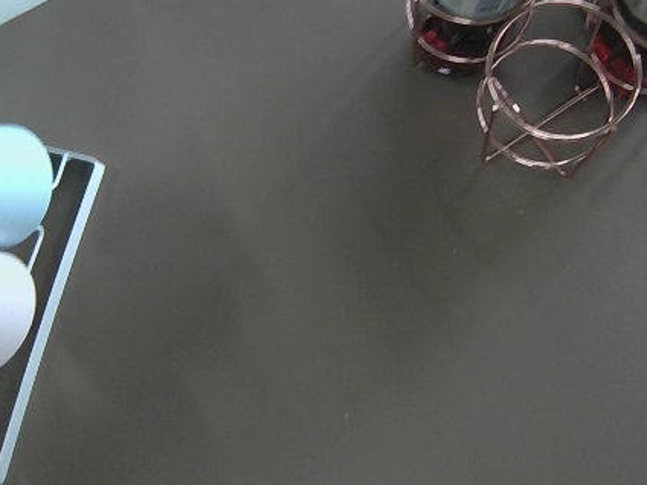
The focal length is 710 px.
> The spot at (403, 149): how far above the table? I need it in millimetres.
~0 millimeters
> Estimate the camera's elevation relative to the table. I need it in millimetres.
~485 millimeters
